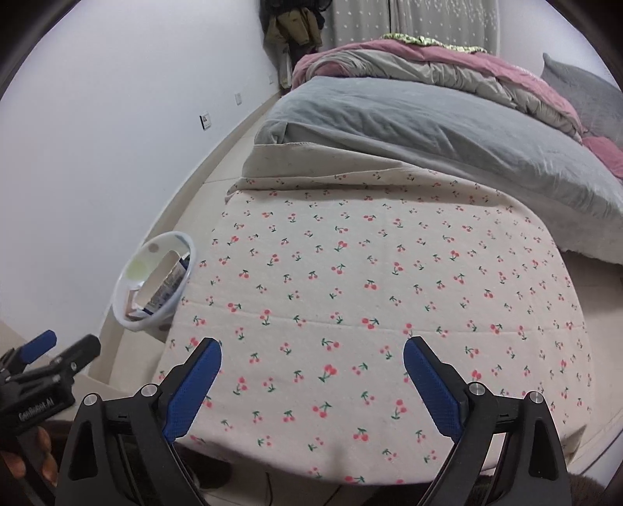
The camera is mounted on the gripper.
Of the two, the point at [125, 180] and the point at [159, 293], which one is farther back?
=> The point at [125, 180]
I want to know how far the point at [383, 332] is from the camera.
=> 8.9 inches
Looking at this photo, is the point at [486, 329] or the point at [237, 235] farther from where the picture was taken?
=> The point at [237, 235]
